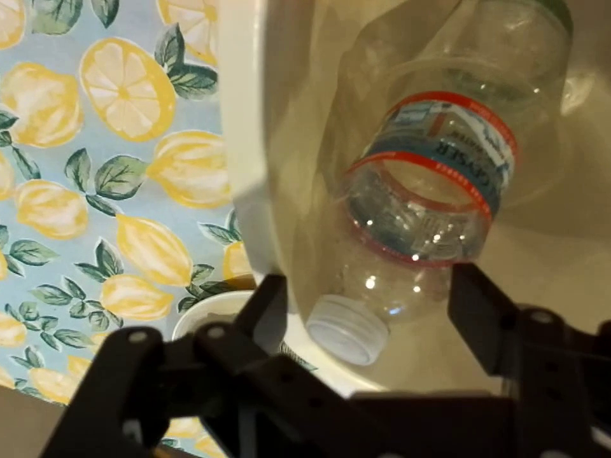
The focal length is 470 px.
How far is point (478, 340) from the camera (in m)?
0.142
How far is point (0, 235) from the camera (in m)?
0.491
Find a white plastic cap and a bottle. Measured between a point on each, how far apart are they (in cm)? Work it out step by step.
White plastic cap: at (345, 328), depth ≈ 16.7 cm
Bottle: at (492, 39), depth ≈ 24.2 cm
Offset in the image plane ≈ 16.0 cm
Depth offset = 24.2 - 16.7 = 7.5 cm
Distance = √(offset in the image plane² + depth offset²) = √(16.0² + 7.5²) = 17.7 cm
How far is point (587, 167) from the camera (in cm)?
25.5
